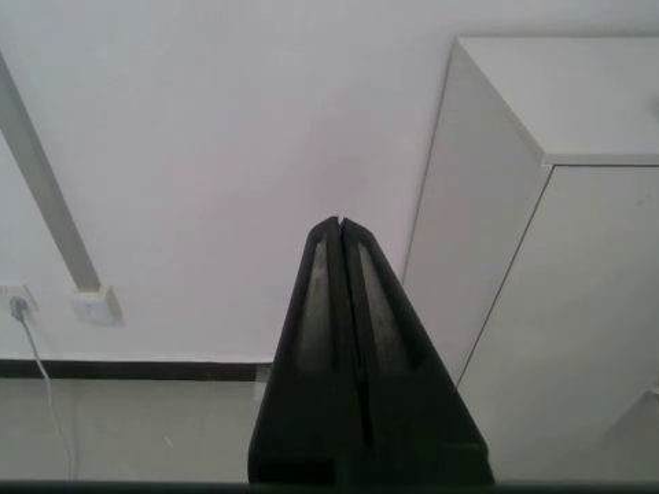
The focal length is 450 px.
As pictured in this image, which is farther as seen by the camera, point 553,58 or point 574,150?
point 553,58

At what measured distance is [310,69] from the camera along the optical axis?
54.7cm

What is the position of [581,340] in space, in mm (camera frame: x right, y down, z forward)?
(265, 100, 487)

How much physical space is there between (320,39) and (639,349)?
19.66 inches

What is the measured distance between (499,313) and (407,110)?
0.290m

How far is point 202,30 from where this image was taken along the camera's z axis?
0.509m

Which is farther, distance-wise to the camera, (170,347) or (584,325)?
(170,347)

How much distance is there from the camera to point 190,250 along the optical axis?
2.398 ft

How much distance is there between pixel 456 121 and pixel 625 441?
0.693 metres

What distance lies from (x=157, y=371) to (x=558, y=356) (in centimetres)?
78.8

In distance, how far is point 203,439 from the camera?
0.900 meters

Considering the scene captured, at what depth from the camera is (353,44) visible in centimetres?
53.2

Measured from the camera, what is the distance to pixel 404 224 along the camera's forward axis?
2.341ft

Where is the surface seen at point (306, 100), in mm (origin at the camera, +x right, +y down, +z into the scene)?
(-30, -186, 573)

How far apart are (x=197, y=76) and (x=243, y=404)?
687 millimetres

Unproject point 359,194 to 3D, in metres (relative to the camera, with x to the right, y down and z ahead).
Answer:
(0.042, -0.078, 0.671)

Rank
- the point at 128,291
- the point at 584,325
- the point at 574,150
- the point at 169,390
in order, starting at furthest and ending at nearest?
the point at 169,390
the point at 128,291
the point at 584,325
the point at 574,150

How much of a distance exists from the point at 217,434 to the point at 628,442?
0.768m

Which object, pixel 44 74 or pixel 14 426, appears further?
pixel 14 426

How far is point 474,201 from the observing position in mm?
468

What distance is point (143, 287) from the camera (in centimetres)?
78.7

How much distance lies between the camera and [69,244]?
2.280 feet

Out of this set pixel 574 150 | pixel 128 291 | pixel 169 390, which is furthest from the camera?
pixel 169 390
